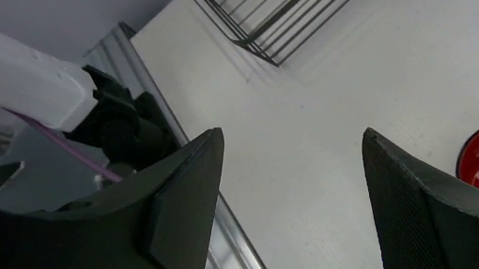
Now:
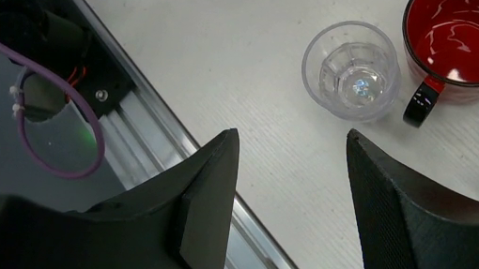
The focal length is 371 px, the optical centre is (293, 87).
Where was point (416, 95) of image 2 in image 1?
hidden
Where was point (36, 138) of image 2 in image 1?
hidden
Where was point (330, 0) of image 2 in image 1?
[386, 125]
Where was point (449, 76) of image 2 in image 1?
out of view
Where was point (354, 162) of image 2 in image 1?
on the gripper
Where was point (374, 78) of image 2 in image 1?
hidden
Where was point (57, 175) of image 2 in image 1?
hidden
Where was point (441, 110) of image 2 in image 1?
out of view
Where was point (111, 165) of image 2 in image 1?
hidden
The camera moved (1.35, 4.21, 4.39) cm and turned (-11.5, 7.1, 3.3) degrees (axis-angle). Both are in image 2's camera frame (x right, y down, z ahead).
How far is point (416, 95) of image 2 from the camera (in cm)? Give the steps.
In image 1: hidden, so can't triangulate
Depth: about 25.5 cm
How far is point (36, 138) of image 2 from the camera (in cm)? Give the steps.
In image 1: hidden, so can't triangulate
Depth: about 44.2 cm
